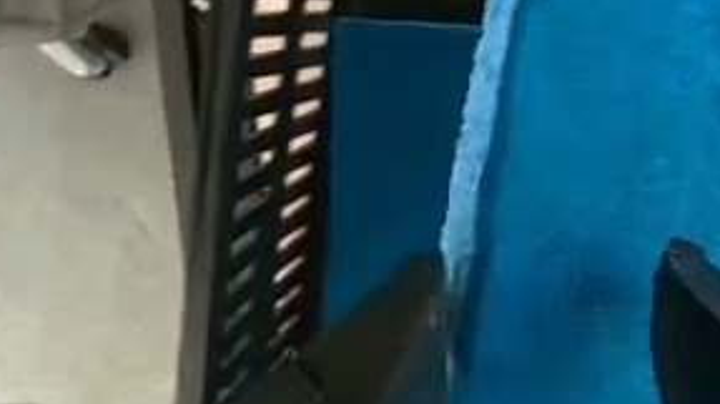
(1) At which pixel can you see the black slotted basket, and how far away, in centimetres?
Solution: x=252, y=86, 14 cm
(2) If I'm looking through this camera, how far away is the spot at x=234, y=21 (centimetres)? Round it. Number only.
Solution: 13
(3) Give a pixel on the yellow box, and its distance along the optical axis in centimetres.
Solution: Not in this picture.
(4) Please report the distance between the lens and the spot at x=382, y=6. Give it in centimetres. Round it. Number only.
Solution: 16
